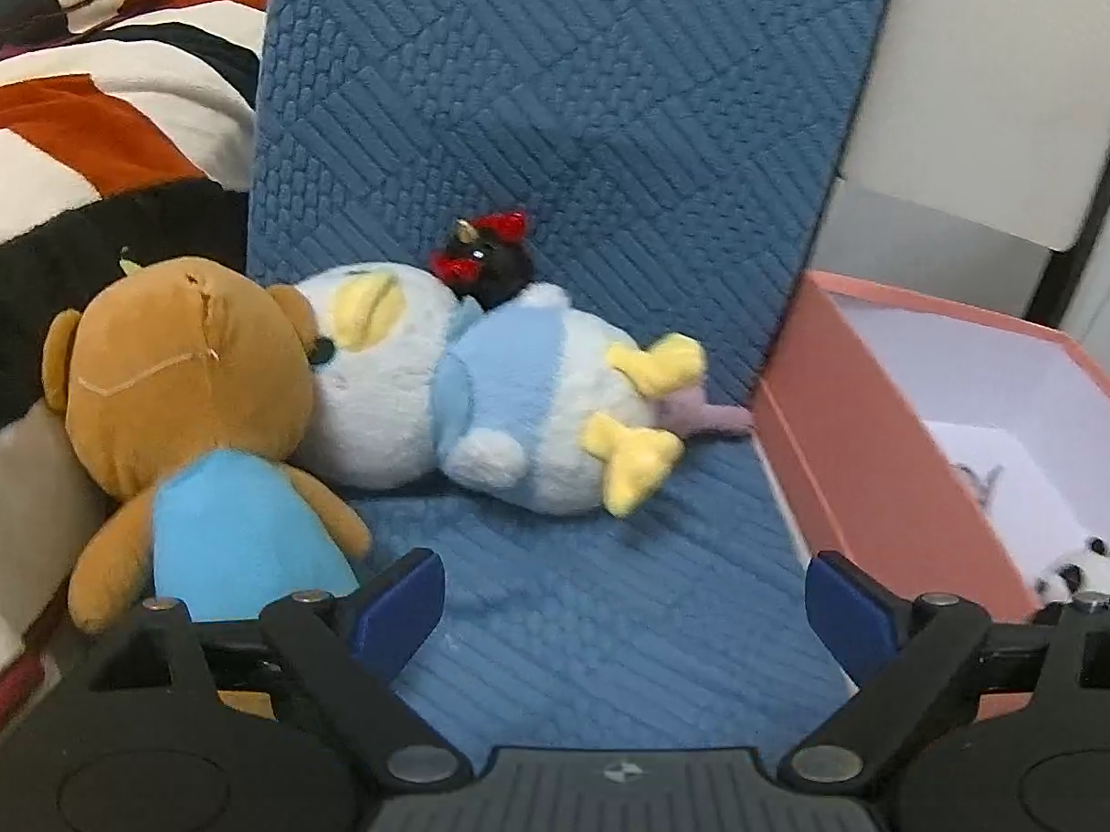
[request] Suppose the brown teddy bear and the pale blue duck plush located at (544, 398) switched positions. On which side of the pale blue duck plush would the brown teddy bear then be, right or left? Return JSON.
[reply] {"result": "right"}
[request] With the least rotation, the arm should get the brown teddy bear off the edge of the image. Should the camera yaw left or right? Return JSON.
[reply] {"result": "right"}
[request] Of the statements the pale blue duck plush is nearer or the brown teddy bear is nearer, regarding closeness to the lens, which one is an error? Return JSON.
[reply] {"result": "the pale blue duck plush is nearer"}
